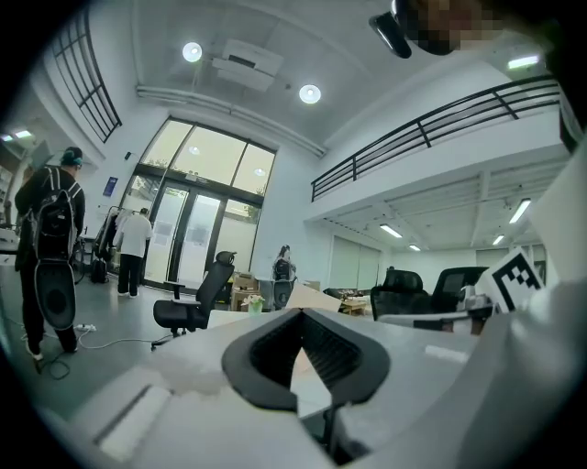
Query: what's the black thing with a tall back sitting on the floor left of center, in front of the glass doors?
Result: an office chair
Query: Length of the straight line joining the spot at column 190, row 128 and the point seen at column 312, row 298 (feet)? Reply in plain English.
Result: In the real scene, the spot at column 190, row 128 and the point seen at column 312, row 298 are separated by 15.7 feet, point to point.
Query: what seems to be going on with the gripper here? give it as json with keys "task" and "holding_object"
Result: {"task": "unclear, gripper is just facing out over a white surface in a workspace", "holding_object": "unclear"}
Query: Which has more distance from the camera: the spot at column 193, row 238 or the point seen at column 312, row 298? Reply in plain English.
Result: Between the point seen at column 312, row 298 and the spot at column 193, row 238, the object deeper in the scene is the spot at column 193, row 238.
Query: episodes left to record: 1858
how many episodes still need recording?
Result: 1858 episodes
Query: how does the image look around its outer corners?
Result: dark, with fisheye vignetting
